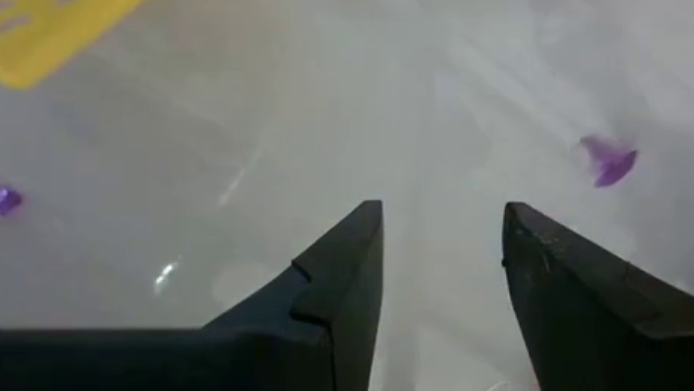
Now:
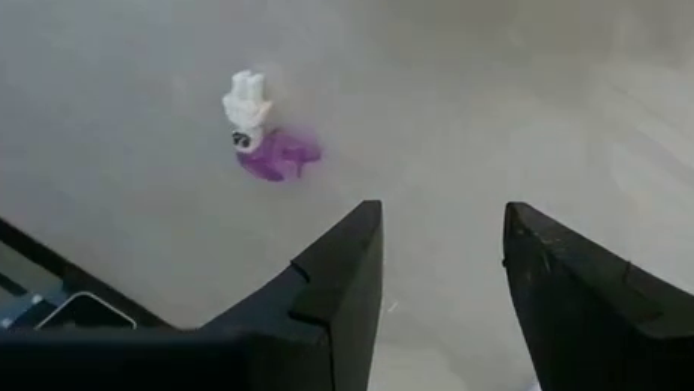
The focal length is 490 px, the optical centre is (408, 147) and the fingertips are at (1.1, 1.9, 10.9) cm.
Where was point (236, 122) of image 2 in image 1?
out of view
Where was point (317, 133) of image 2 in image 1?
[14, 184]
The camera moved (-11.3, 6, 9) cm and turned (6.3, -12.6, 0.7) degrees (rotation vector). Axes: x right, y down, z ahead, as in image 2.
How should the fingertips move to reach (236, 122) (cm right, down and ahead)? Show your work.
Same point in image 1: out of view, so can't triangulate
Depth by eye ≈ 21.0 cm
Right of the camera = (x − centre x) × depth / focal length = (236 − 408) × 21.0 / 490 = -7.4 cm
Down from the camera = (y − centre y) × depth / focal length = (122 − 147) × 21.0 / 490 = -1.1 cm
Offset = (right, down, depth) − fingertips = (-7.4, -1.1, 21.0) − (1.1, 1.9, 10.9) = (-8.5, -3.0, 10.1) cm
Would the fingertips close on that exact spot? no
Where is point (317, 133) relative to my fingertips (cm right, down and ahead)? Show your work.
Same point in image 1: (14, 184)
Lens distortion: small
With the camera's turn undone = (14, 184) rotated by (-6.3, 12.6, -0.7) degrees = (164, 234)
Disparity in x = 164 − 317 = -153 px
Pixels from centre = 164 − 408 = -244 px
Depth = (focal length × move right − pixels from centre × move ahead) / disparity = (490 × (-11.3) − (-244) × 9) / (-153) = (-5537 − (-2196)) / (-153) = -3341 / (-153) = 21.8 cm
Right of the camera = (x − centre x) × depth / focal length = (317 − 408) × 21.8 / 490 = -4.0 cm
Down from the camera = (y − centre y) × depth / focal length = (133 − 147) × 21.8 / 490 = -0.6 cm
Offset = (right, down, depth) − fingertips = (-4.0, -0.6, 21.8) − (1.1, 1.9, 10.9) = (-5.1, -2.5, 10.9) cm
Would the fingertips close on that exact spot? no
